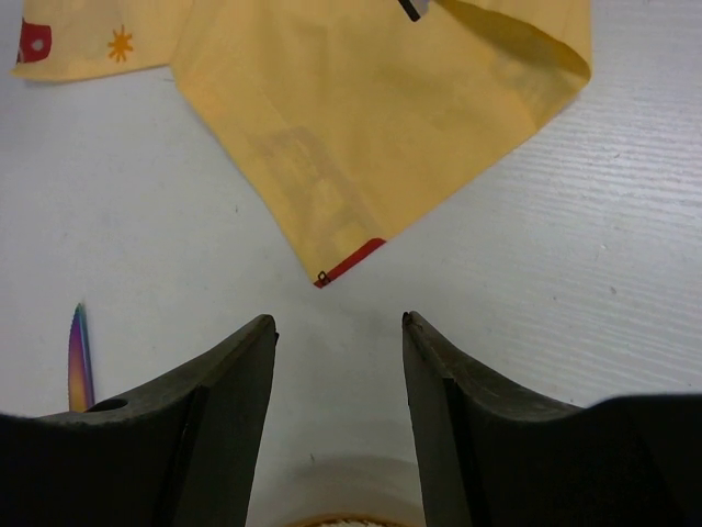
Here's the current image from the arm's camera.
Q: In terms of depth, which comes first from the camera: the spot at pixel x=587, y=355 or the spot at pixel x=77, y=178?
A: The spot at pixel x=587, y=355 is in front.
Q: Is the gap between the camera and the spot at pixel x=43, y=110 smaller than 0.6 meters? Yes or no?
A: Yes
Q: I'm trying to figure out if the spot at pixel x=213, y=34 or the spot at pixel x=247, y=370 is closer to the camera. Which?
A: That's the spot at pixel x=247, y=370.
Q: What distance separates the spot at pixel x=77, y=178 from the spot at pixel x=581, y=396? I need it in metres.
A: It's about 0.283 meters.
